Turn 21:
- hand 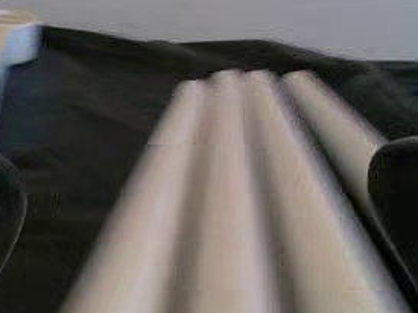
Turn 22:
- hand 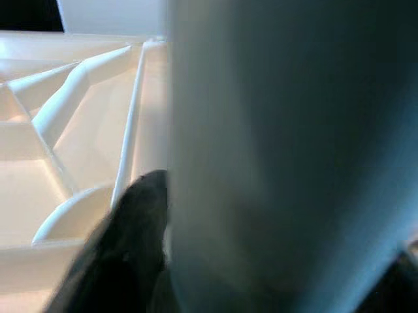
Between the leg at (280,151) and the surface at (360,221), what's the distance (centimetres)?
2.5 centimeters.
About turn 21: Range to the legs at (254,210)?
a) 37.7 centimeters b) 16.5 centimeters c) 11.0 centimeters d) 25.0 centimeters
d)
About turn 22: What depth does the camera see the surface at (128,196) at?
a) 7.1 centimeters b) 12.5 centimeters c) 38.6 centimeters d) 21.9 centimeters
a)
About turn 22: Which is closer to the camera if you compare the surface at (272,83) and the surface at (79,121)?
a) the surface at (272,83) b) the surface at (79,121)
a)
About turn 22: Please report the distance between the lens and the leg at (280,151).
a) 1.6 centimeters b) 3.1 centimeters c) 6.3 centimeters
c)
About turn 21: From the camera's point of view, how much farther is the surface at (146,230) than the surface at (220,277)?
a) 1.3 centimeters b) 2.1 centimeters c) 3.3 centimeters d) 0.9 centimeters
c)
